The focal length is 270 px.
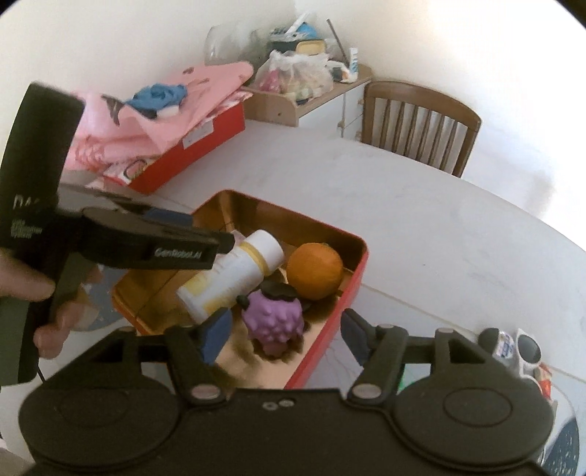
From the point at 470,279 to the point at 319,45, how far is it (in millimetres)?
855

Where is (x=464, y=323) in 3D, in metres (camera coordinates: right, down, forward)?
(0.192, 0.080, 0.242)

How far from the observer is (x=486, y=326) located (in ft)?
0.771

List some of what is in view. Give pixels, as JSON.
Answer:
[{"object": "tin", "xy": [352, 278]}]

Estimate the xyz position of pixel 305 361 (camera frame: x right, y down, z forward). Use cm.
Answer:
(1.2, 7.5, 17.4)

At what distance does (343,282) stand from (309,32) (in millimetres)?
983

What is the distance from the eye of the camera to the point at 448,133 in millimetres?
810

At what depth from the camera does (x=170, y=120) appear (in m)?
0.333

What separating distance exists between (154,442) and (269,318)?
0.173 m

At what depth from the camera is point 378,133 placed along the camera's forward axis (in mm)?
976

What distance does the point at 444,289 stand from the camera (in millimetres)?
273

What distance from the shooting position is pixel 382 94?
2.762ft

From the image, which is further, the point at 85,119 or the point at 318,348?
the point at 85,119

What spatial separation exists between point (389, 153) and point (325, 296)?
1.179 ft

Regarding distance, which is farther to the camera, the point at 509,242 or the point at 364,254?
the point at 509,242

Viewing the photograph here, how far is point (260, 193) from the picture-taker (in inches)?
15.76

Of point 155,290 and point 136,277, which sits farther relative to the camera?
point 155,290

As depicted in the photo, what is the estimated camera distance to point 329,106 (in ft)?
2.200
